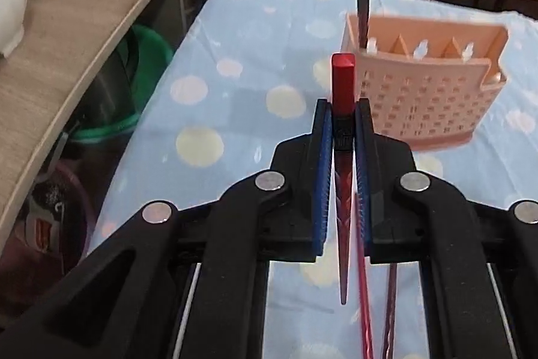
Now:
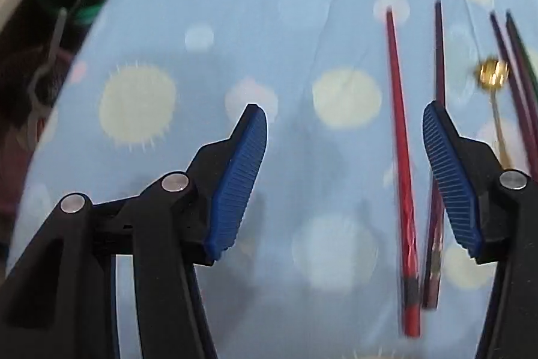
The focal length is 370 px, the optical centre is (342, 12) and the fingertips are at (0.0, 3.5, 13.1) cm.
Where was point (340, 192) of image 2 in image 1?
[321, 329]
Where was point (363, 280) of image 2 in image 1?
out of view
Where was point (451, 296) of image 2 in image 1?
out of view
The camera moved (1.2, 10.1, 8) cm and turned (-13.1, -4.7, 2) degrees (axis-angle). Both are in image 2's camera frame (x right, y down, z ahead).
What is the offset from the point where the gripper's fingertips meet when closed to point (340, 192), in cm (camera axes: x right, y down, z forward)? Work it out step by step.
Same point in image 1: (321, 329)
Lens distortion: too large to triangulate
Depth by eye ≈ 19.9 cm
Right of the camera ≈ -0.1 cm
Down from the camera ≈ 10.6 cm
Offset = (right, down, depth) - fingertips = (-0.1, 10.6, 19.9) - (0.0, 3.5, 13.1) = (-0.1, 7.1, 6.8) cm
Between the fingers? no
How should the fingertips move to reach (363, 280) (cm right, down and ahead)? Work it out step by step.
Same point in image 1: out of view, so can't triangulate
Depth by eye ≈ 16.4 cm
Right of the camera ≈ 1.1 cm
Down from the camera ≈ 14.6 cm
Offset = (right, down, depth) - fingertips = (1.1, 14.6, 16.4) - (0.0, 3.5, 13.1) = (1.1, 11.1, 3.3) cm
Between the fingers? no
